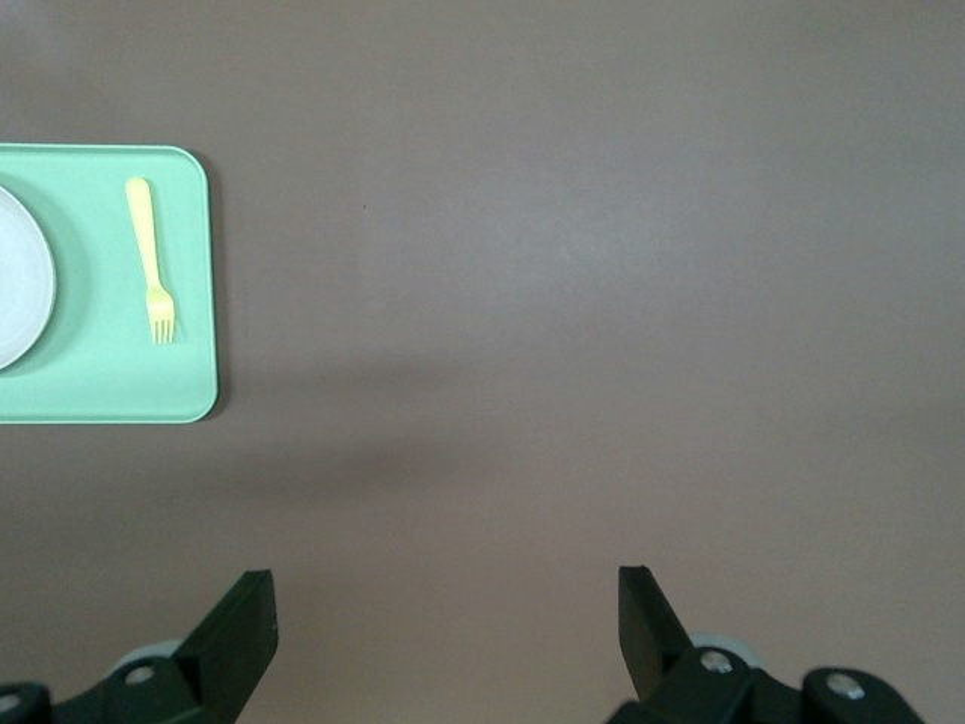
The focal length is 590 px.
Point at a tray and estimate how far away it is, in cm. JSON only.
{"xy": [95, 368], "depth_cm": 57.4}
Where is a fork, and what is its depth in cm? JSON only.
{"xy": [139, 192], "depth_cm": 55.2}
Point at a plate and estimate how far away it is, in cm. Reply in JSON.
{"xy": [27, 285], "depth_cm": 56.0}
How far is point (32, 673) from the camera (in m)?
0.611
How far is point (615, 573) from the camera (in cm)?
61.6
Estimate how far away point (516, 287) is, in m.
0.578
